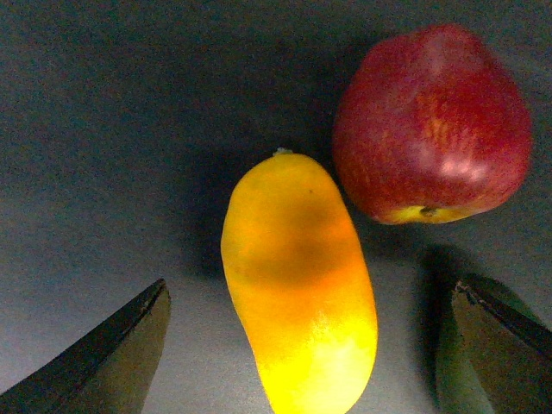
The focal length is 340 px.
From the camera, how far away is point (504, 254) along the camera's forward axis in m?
0.18

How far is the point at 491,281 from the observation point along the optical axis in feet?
0.57

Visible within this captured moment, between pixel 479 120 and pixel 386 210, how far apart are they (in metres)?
0.04

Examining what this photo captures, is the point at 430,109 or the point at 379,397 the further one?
the point at 379,397

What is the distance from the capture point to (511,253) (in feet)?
0.58

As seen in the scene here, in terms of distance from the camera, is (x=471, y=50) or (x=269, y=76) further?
(x=269, y=76)

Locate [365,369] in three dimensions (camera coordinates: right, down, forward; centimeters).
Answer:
(3.3, 5.9, 12.8)

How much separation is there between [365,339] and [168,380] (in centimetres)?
10.6

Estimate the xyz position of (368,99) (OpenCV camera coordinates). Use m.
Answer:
(0.034, -0.041, 0.127)

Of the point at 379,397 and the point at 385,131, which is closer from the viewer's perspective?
the point at 385,131

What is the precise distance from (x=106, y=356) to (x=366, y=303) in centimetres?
9.2

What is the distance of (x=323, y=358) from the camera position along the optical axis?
12.1 cm

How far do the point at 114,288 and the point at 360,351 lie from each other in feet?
0.41

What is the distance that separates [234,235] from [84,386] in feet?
0.26

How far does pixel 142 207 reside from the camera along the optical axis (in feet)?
0.58

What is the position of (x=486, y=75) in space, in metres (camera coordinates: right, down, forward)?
(0.071, -0.046, 0.115)

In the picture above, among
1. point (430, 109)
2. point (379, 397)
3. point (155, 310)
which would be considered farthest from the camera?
point (379, 397)

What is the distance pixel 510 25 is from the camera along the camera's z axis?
18.3 cm

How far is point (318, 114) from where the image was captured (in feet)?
0.60

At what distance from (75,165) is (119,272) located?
0.06 m

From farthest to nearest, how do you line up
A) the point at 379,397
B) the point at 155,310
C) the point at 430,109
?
the point at 379,397
the point at 430,109
the point at 155,310

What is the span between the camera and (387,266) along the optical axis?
176 mm

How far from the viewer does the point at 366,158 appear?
12.6cm
